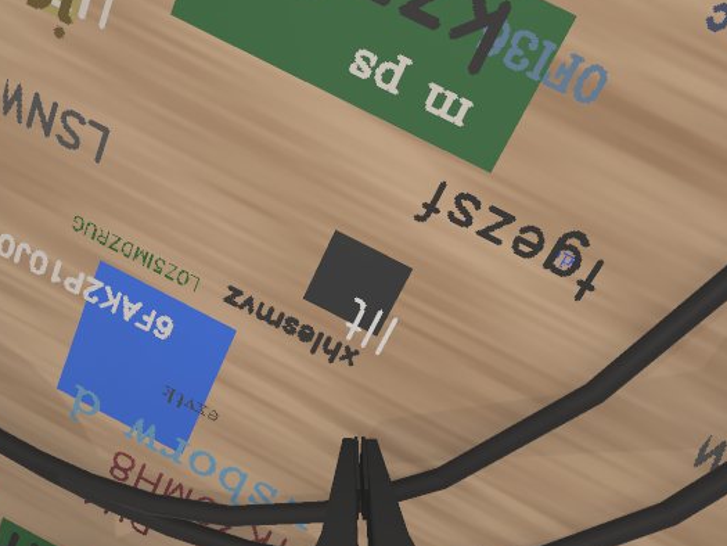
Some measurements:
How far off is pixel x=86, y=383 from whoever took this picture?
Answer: 15.9 centimeters
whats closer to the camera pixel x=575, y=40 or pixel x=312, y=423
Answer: pixel x=575, y=40
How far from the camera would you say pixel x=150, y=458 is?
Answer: 16.2 centimeters
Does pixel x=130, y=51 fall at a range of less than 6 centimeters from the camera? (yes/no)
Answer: no
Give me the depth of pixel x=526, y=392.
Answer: 14.2 centimeters
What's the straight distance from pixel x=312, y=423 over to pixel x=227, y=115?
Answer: 10.1 centimeters
